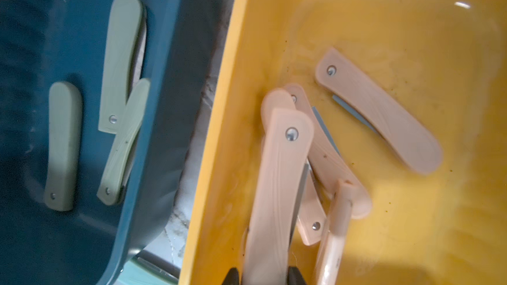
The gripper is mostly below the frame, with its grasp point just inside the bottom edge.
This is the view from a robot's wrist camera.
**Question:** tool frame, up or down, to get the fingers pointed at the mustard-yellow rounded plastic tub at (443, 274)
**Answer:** Down.

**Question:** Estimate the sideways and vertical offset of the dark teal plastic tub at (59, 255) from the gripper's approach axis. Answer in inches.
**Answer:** 5.5 inches left, 0.8 inches down.

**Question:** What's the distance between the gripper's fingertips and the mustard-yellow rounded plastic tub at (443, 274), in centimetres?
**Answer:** Approximately 11.9 centimetres.

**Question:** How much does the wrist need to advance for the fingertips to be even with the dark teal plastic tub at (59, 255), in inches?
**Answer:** Approximately 1.2 inches.

